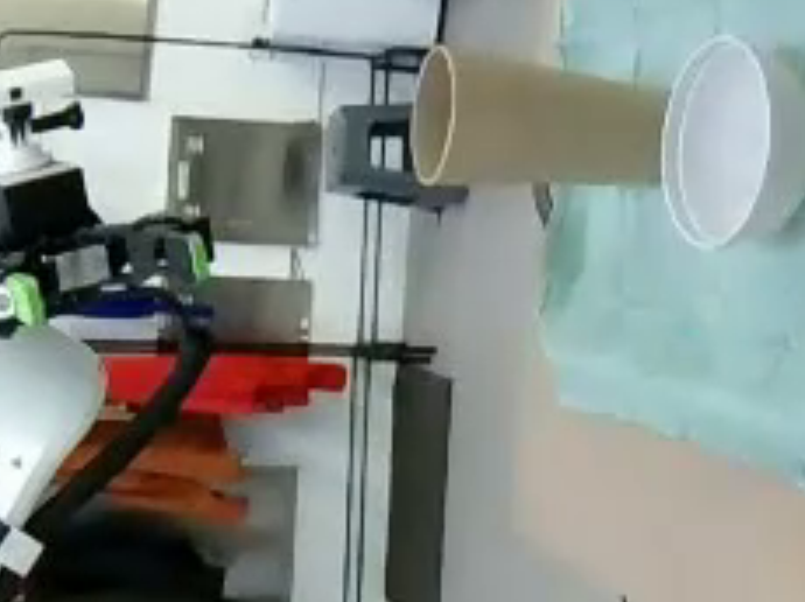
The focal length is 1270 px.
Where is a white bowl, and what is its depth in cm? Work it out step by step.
Position in the image: (740, 134)
Opposite edges: (742, 40), (742, 236)
Apparent size = 236 − 40 = 196 px
Real size ≈ 10.7 cm
Distance = focal length × real size / apparent size = 1270 × 10.7 / 196 = 69.3 cm
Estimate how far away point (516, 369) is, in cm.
345.9
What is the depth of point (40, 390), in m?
0.813
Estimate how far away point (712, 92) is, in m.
0.694
